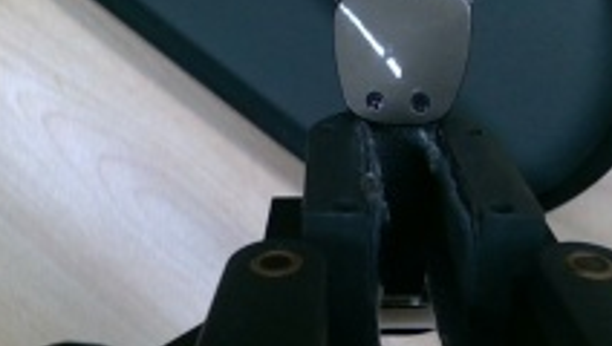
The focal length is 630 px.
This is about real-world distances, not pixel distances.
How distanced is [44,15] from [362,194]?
0.23m

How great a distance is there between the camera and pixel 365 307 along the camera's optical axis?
3.15 inches

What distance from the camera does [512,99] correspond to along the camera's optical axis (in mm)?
254

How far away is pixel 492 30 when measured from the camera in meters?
0.25

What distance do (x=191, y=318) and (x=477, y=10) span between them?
176mm

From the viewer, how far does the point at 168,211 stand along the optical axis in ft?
0.88

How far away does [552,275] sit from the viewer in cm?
7.0

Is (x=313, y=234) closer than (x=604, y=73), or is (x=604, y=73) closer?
(x=313, y=234)

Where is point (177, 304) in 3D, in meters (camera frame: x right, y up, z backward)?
(-0.054, -0.055, -0.271)

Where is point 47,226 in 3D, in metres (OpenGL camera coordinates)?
(-0.109, -0.022, -0.274)

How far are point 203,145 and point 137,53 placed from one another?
0.05 m

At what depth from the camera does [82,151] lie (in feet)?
0.89

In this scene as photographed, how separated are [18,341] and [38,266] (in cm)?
3.3

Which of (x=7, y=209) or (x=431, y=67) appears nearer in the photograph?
(x=431, y=67)

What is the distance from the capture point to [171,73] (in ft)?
0.87

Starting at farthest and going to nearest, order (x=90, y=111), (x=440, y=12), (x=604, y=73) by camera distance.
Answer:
(x=90, y=111) → (x=604, y=73) → (x=440, y=12)

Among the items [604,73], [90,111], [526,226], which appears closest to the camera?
[526,226]

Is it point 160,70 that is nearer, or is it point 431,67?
point 431,67

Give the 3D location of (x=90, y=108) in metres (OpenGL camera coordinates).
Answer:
(-0.091, 0.028, -0.270)

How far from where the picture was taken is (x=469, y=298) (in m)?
0.08

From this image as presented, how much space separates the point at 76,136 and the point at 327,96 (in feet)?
0.35

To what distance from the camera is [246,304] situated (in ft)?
0.22
